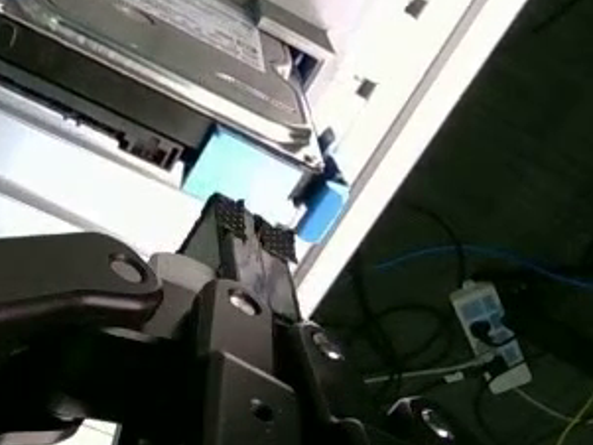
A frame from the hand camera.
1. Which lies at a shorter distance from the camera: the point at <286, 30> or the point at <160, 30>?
The point at <160, 30>.
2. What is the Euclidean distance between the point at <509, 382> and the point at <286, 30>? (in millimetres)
Somewhere around 1268 mm.
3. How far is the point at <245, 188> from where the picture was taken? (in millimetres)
210 mm, roughly.
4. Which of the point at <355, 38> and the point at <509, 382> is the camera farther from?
It would be the point at <509, 382>.
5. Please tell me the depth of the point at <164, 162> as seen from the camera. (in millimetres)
The camera is 209 mm from the point at <164, 162>.
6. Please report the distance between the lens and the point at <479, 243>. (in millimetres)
That's 1358 mm.
